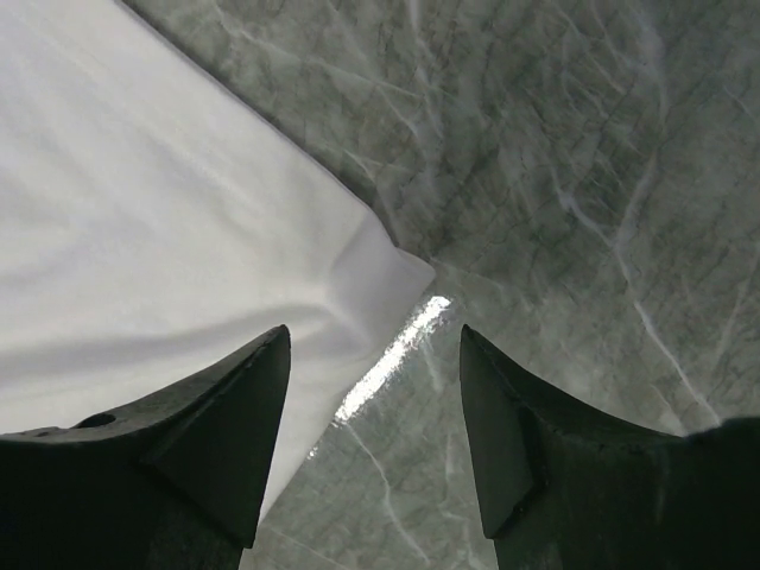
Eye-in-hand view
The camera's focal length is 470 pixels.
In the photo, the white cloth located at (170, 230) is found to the left of the gripper.
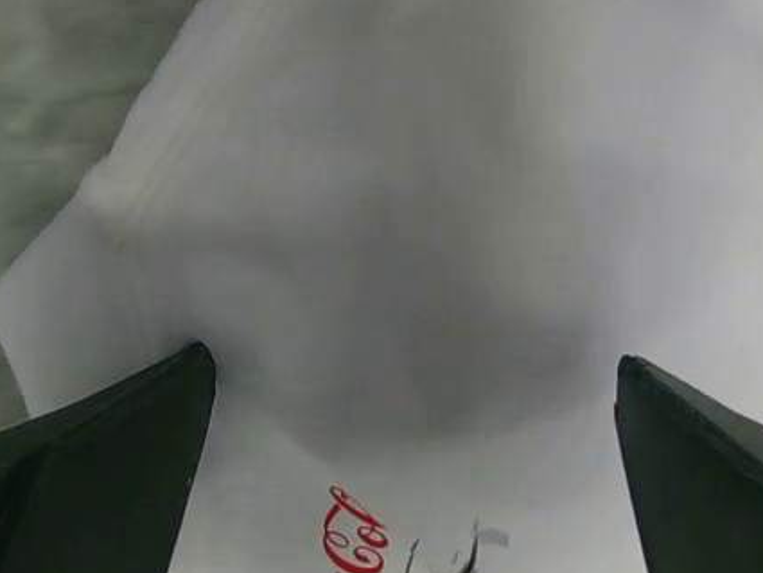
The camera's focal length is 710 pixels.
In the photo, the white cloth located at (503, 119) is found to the right of the gripper.
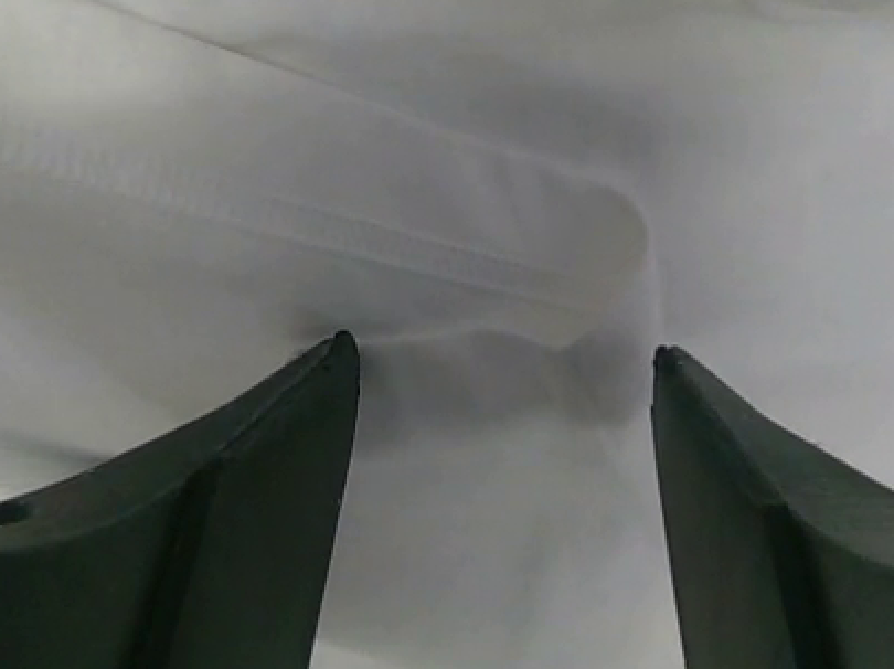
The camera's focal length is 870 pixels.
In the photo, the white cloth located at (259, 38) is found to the left of the gripper.
